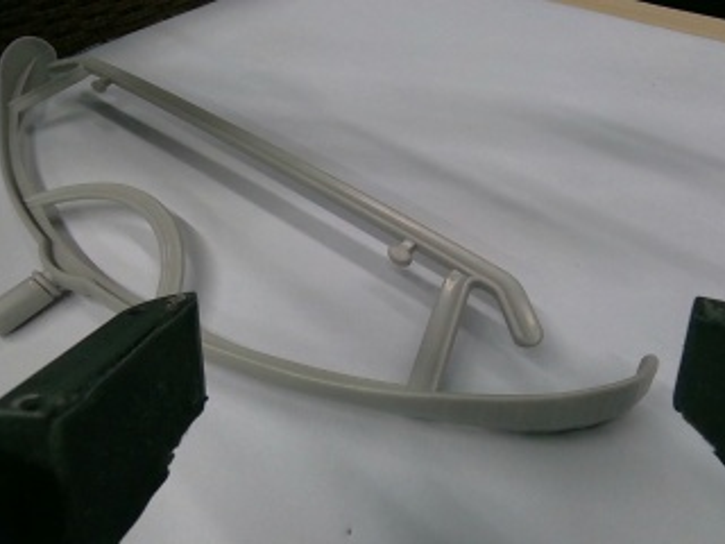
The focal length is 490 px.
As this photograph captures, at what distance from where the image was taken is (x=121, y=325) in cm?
7.7

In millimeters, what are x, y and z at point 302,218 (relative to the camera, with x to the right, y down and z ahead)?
(-28, -25, 237)

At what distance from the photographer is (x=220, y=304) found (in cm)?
20.6

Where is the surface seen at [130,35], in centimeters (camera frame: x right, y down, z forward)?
(-18.4, -18.8, 39.9)

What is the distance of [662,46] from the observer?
0.323m

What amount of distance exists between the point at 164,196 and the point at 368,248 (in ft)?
0.375

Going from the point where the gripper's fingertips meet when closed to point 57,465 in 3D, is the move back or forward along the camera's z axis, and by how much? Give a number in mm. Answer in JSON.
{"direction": "back", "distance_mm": 55}

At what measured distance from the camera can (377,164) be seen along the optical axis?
0.858 feet

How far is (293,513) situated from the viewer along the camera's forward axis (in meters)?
0.149

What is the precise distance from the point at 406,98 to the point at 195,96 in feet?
0.452

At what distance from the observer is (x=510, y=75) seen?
0.312 m

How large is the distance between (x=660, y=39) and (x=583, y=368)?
0.284 meters

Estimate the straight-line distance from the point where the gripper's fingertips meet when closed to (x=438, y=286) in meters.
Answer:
0.092

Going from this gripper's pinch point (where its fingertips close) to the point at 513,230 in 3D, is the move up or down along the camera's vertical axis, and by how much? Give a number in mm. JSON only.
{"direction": "up", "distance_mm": 25}

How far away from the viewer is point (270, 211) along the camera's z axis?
0.795ft

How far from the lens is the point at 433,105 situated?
296 mm

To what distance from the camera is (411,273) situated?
0.685ft

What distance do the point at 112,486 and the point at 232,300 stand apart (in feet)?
0.477

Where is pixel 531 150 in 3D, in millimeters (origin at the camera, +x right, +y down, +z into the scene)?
(91, -65, 258)

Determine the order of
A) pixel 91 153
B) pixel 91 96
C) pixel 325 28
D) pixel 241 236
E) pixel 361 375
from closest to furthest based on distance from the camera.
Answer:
1. pixel 361 375
2. pixel 241 236
3. pixel 91 153
4. pixel 91 96
5. pixel 325 28

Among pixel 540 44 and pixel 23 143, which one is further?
pixel 540 44

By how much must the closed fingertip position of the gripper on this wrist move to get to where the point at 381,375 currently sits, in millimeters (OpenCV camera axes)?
(-8, 31, 66)

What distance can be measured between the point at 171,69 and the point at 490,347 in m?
0.306

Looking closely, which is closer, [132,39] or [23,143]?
[23,143]

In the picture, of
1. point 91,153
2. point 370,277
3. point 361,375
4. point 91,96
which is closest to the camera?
point 361,375

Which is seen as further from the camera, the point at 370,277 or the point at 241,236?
the point at 241,236

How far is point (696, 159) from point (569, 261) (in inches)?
4.16
